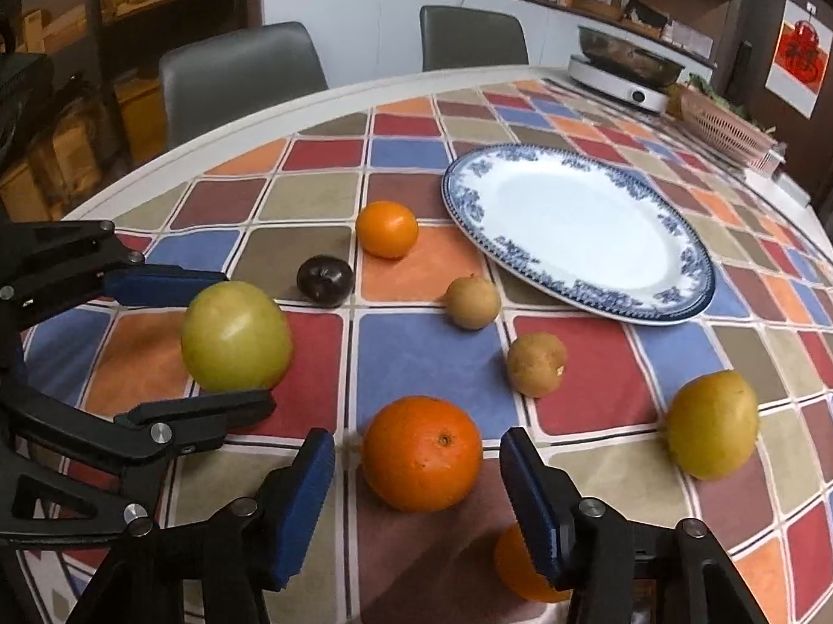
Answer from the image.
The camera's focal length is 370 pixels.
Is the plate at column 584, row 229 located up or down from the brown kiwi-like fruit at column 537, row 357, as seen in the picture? up
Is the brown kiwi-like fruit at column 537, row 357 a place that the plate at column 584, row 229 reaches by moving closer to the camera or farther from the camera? closer
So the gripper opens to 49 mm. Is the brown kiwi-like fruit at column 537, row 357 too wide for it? No.
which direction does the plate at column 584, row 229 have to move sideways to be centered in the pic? left
